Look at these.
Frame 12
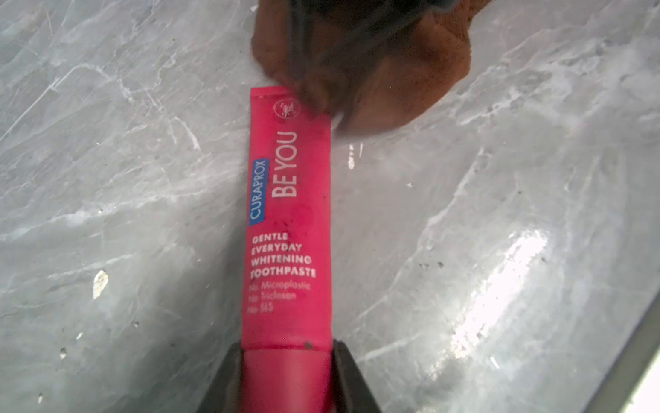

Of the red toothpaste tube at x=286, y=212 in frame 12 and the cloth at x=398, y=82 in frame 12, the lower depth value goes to the red toothpaste tube.
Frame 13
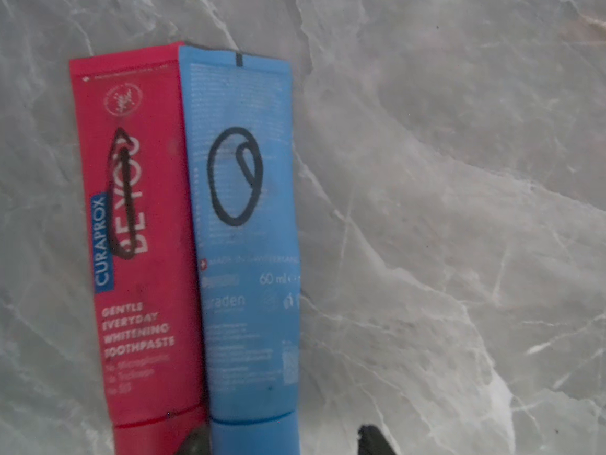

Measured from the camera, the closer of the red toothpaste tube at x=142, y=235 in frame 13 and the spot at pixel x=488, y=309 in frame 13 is the red toothpaste tube at x=142, y=235 in frame 13.
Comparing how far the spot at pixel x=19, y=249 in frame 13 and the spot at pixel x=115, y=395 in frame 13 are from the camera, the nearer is the spot at pixel x=115, y=395 in frame 13.
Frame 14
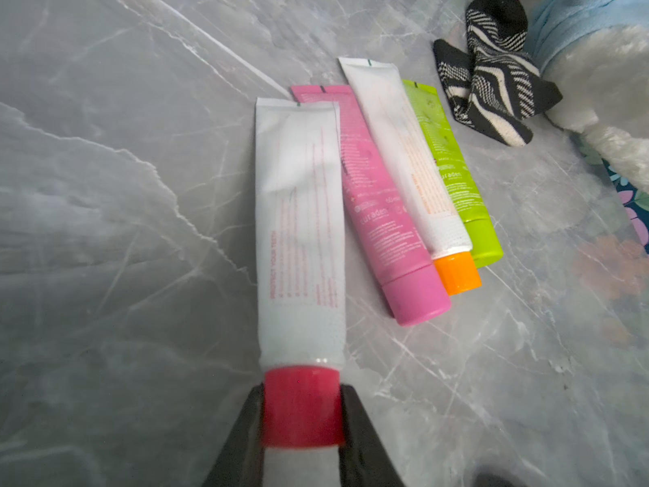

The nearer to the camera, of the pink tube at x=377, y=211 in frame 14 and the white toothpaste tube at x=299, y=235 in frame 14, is the white toothpaste tube.
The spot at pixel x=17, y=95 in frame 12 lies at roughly 17 centimeters from the camera.
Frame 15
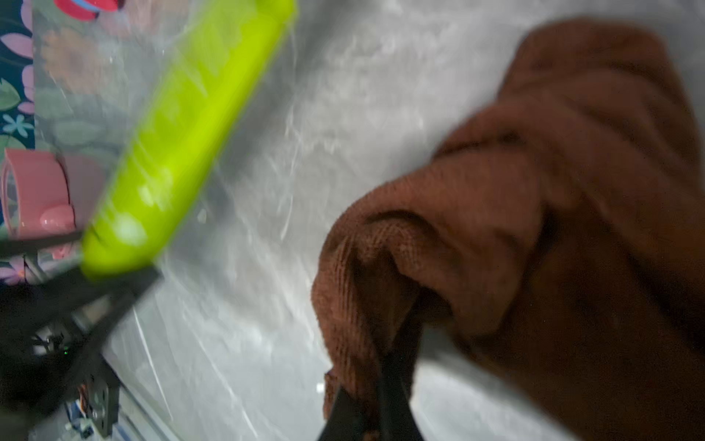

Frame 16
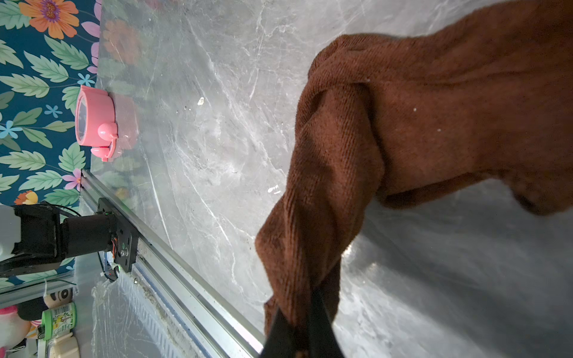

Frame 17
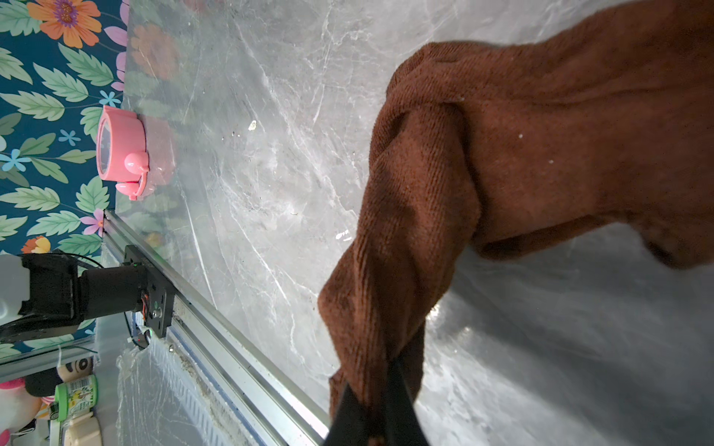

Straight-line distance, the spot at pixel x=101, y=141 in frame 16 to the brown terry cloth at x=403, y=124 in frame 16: 56 centimeters.
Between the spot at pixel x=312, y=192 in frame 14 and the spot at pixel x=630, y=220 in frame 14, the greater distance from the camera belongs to the spot at pixel x=630, y=220 in frame 14.
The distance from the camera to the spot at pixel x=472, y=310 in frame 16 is 10 centimeters.
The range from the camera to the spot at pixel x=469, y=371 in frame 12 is 13 centimeters.
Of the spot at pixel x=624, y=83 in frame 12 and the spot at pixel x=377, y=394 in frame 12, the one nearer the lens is the spot at pixel x=377, y=394 in frame 12.
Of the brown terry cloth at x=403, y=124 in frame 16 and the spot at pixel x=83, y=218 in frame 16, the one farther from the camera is the spot at pixel x=83, y=218 in frame 16.
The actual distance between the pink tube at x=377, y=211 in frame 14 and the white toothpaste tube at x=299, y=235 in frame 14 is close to 5 centimeters.
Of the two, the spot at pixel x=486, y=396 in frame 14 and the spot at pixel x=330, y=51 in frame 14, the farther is the spot at pixel x=330, y=51 in frame 14.
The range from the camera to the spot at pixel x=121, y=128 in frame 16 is 41 centimeters.
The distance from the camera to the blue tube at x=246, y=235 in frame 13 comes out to 12 centimeters.
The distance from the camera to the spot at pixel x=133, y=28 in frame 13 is 15 centimeters.
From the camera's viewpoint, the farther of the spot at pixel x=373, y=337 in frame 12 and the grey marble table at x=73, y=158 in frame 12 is the grey marble table at x=73, y=158 in frame 12.
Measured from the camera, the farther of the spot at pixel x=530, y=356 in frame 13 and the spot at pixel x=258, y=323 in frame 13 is the spot at pixel x=530, y=356 in frame 13.
